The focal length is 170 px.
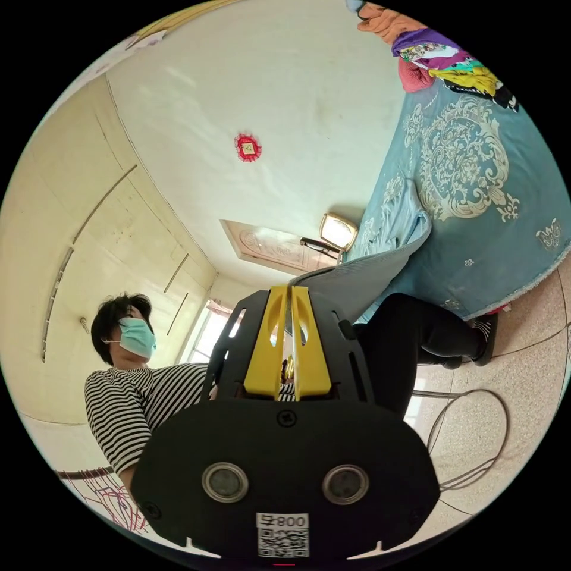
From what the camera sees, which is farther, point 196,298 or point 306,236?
point 196,298

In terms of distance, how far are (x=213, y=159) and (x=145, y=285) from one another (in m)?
2.474

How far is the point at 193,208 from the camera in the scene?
2.321m

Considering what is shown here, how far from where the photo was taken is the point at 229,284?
14.752 feet

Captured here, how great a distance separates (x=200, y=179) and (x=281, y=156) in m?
1.220

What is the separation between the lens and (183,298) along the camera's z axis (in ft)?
11.784

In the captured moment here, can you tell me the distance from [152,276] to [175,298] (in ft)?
3.033

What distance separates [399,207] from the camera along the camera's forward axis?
0.576 metres

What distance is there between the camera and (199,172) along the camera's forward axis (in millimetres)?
1602

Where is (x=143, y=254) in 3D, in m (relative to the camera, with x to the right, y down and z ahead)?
(-2.509, -0.618, 2.191)

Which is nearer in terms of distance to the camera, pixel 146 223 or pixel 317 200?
pixel 317 200

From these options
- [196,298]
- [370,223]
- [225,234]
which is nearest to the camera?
[370,223]

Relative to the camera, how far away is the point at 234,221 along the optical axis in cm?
235.7

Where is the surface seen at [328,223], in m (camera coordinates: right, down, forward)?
(0.446, -0.725, 1.694)

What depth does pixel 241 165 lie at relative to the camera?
140.6cm

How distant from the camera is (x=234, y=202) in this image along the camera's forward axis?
196.3 cm

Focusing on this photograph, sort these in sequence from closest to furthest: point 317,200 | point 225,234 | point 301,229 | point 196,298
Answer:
point 317,200 < point 301,229 < point 225,234 < point 196,298

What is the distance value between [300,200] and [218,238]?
1.972 m

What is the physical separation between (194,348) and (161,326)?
1427mm

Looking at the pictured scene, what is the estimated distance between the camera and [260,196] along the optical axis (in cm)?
175.3

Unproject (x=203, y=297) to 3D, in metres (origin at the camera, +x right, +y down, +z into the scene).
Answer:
(-2.381, 0.198, 4.323)

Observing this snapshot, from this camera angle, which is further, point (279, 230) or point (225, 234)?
point (225, 234)

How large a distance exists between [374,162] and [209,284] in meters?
4.609
